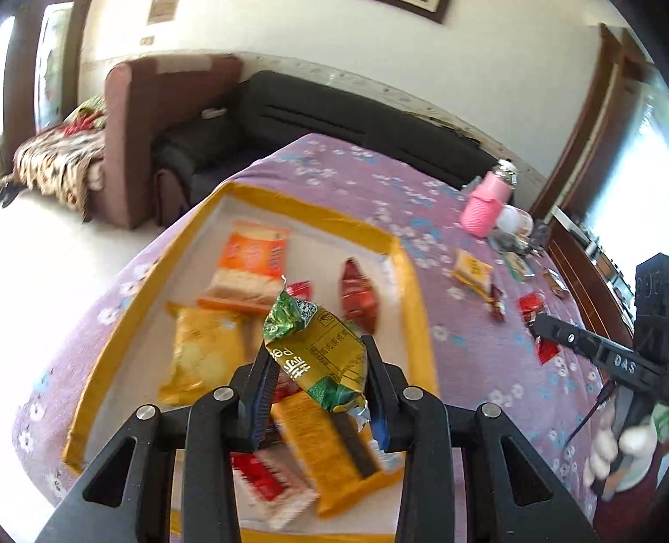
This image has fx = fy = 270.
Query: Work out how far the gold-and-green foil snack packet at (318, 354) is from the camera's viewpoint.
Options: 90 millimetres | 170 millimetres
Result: 90 millimetres
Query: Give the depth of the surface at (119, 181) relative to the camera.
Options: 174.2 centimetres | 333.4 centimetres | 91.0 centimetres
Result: 91.0 centimetres
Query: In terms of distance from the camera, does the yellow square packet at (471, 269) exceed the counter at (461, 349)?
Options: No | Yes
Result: Yes
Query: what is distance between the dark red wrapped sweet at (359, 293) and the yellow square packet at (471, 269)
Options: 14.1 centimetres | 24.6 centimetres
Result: 24.6 centimetres
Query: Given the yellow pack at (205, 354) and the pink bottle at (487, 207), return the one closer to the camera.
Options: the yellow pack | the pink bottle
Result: the yellow pack
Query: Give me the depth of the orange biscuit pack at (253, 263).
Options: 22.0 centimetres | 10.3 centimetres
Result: 22.0 centimetres
